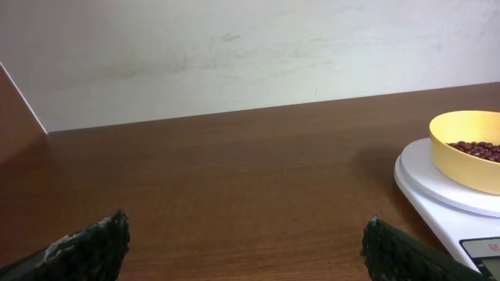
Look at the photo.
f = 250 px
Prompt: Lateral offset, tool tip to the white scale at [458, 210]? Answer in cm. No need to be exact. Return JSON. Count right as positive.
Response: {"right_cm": 22}

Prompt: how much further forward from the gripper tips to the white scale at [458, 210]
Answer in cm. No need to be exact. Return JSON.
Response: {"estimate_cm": 14}

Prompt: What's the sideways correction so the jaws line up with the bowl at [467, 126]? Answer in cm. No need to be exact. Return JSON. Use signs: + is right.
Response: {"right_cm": 27}

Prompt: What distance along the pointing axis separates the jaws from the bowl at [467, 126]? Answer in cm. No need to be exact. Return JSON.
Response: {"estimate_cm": 22}

